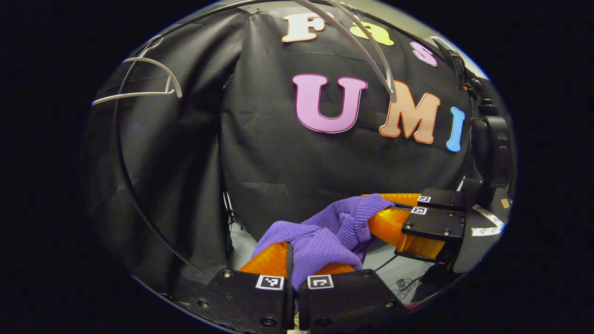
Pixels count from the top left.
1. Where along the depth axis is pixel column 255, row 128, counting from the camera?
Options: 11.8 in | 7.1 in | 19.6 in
19.6 in
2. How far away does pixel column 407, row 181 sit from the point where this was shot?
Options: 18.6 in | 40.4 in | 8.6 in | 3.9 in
18.6 in
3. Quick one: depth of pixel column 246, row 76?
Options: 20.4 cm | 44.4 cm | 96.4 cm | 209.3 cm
44.4 cm
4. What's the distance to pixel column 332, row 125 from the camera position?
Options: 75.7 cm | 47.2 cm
47.2 cm
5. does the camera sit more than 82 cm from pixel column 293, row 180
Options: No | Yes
No
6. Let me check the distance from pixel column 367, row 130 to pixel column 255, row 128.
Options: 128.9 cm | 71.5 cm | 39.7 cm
39.7 cm
